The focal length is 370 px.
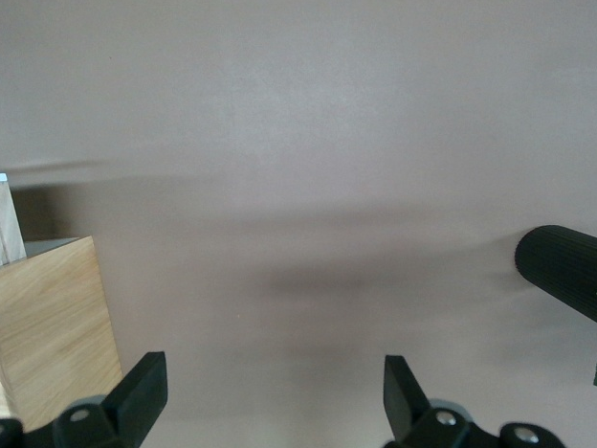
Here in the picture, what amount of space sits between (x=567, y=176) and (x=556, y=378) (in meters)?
0.331

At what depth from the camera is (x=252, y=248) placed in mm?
565

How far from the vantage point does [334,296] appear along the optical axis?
0.577m

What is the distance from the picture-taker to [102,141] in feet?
1.769

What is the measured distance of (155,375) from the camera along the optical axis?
140 mm

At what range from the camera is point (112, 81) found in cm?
52.3

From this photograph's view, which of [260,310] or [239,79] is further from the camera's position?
[260,310]

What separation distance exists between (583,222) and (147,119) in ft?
2.165

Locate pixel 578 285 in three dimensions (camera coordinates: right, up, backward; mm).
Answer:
(325, -72, -421)

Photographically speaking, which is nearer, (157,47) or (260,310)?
(157,47)

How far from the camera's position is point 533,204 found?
1.777ft

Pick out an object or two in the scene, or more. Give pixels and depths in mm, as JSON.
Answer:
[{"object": "box", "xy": [52, 323], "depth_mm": 469}]

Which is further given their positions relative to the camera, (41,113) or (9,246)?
(41,113)

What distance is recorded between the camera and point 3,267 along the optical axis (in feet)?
1.347

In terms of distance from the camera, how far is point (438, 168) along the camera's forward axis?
535mm

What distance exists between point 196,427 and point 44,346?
11.79 inches

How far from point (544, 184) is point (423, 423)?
0.554 m

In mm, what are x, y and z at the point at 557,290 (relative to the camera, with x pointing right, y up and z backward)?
(331, -85, -464)
